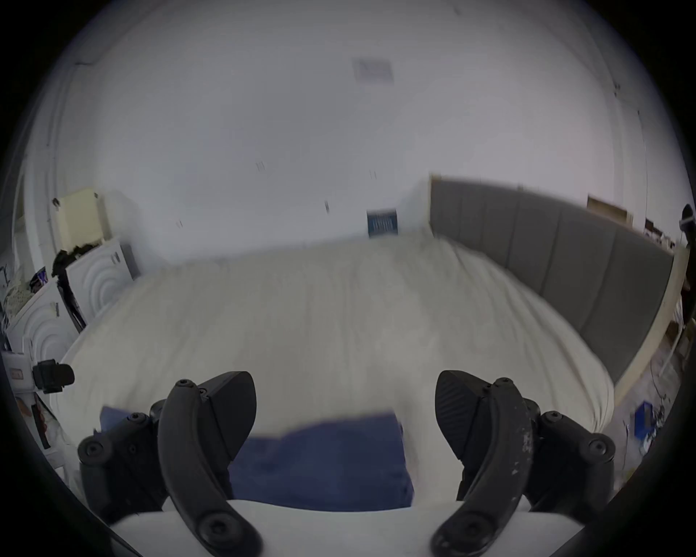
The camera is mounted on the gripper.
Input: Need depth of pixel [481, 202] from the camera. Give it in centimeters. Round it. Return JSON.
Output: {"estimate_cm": 60}
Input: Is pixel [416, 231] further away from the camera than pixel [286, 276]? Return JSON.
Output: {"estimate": true}
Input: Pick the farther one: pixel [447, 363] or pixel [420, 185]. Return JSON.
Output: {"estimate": "pixel [420, 185]"}
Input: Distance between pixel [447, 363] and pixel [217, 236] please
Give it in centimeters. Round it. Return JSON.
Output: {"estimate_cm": 130}
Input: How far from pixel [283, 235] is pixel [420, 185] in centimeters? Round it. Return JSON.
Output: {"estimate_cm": 85}
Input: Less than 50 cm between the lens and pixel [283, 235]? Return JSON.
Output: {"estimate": false}
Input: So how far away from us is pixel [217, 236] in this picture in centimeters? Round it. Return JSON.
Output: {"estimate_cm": 108}
